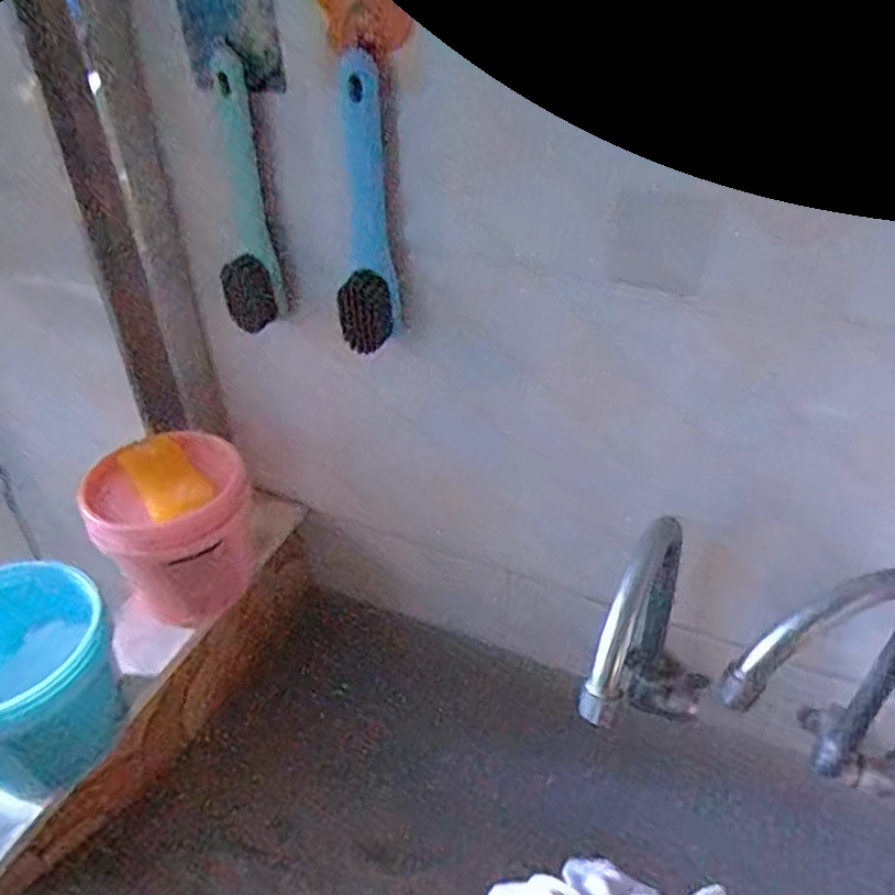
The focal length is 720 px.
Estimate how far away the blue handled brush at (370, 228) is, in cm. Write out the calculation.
Edge pixels: (370, 55), (368, 355)
Actual span across the view ≈ 20.8 cm
Apparent span = √((370 − 368)² + (355 − 55)²) = 300 px
Distance from the camera = focal length × actual span / apparent span = 720 × 20.8 / 300 = 49.9 cm
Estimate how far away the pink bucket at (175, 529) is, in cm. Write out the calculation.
Edge pixels: (180, 430), (180, 627)
Actual span across the view ≈ 16.6 cm
Apparent span = 627 − 430 = 197 px
Distance from the camera = focal length × actual span / apparent span = 720 × 16.6 / 197 = 60.7 cm
